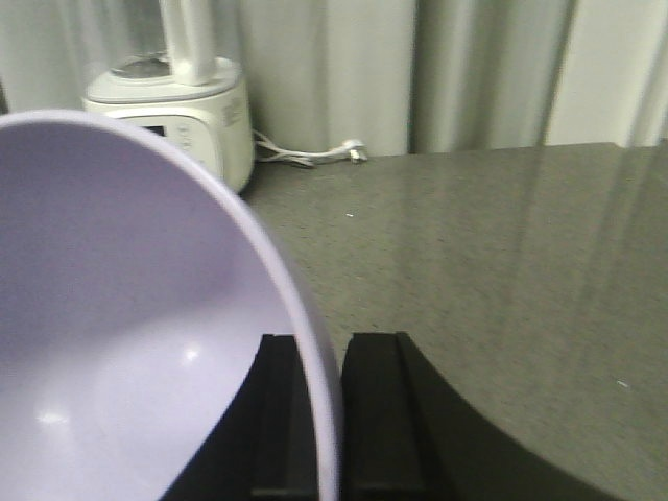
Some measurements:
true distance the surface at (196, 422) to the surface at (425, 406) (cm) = 8.9
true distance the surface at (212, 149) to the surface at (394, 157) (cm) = 32.7
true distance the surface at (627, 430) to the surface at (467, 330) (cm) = 15.4
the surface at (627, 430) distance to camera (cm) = 41.1
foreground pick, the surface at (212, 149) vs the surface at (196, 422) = surface at (196, 422)
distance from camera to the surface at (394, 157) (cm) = 86.0
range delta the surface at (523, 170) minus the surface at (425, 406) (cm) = 71.8
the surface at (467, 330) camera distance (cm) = 51.1
